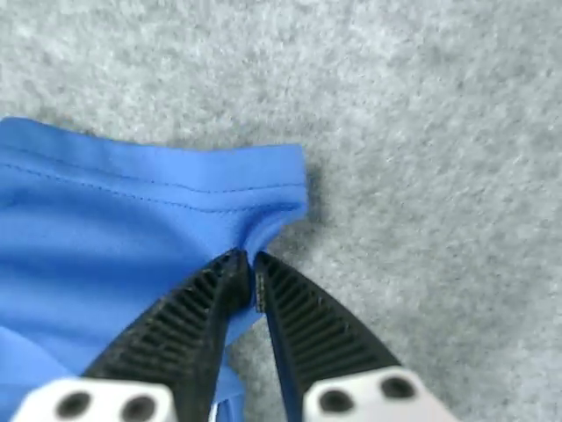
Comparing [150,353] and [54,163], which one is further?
[54,163]

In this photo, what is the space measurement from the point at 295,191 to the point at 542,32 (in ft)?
0.32

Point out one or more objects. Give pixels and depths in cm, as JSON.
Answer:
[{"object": "blue shirt", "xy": [115, 229], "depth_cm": 13.5}]

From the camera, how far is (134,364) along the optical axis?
8.4 cm

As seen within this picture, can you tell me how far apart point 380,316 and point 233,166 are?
0.08m

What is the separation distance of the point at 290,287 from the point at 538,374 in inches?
5.04

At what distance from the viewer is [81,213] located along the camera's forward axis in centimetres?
13.4

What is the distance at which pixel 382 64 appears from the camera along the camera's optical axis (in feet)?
0.44

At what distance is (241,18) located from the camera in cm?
12.9

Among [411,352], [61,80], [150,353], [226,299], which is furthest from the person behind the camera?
[411,352]

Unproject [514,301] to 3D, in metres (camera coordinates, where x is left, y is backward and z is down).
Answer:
(-0.094, -0.157, 0.038)

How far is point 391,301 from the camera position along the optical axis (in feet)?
0.51

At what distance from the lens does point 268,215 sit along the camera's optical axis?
0.438ft

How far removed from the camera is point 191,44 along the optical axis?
131 millimetres

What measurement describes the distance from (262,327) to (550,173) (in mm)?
120

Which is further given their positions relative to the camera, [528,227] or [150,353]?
[528,227]

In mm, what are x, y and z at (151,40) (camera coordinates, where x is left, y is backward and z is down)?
(41, -131, -54)

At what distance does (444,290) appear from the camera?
0.509 feet
